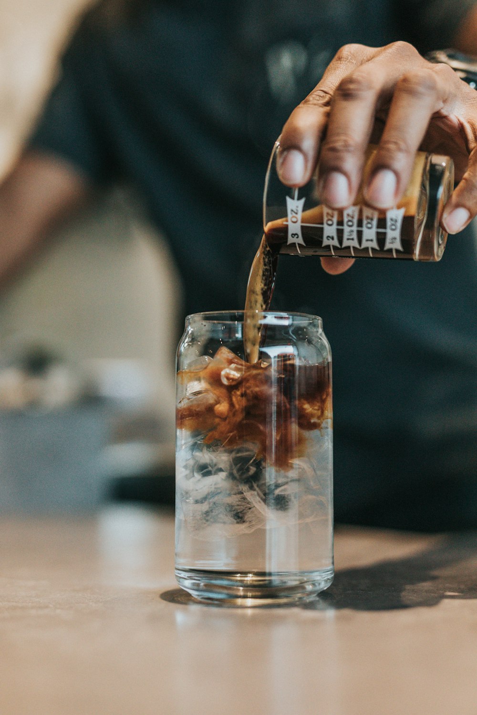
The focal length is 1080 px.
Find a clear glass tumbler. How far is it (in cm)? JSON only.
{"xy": [253, 460], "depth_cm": 49.2}
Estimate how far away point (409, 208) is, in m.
0.489
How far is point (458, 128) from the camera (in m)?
0.571
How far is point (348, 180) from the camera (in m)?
0.467
